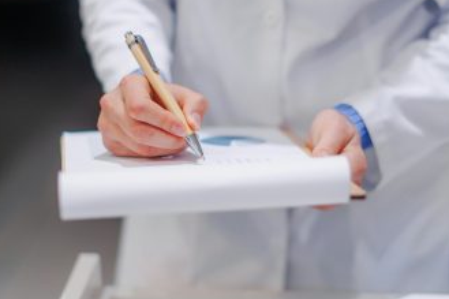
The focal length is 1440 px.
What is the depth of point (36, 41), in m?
1.578
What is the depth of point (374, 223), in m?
1.404
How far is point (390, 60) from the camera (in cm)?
134.1
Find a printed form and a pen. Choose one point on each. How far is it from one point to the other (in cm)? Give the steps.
Printed form: at (198, 179), depth ~ 105.8 cm
Pen: at (161, 88), depth ~ 115.9 cm
Gap across the image ~ 7.8 cm
Depth gap = 115.9 - 105.8 = 10.1 cm
Distance = sqrt(gap across the image**2 + depth gap**2) = sqrt(7.8**2 + 10.1**2) = 12.8 cm
